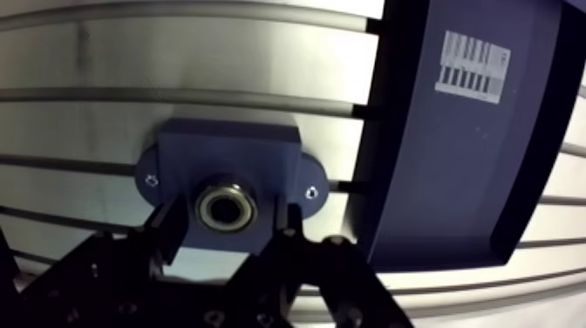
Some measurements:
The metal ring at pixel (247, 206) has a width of 3.2 centimeters.
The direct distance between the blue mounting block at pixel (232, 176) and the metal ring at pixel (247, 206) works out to 1.7 centimeters.
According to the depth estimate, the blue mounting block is 17.2 centimeters from the camera.
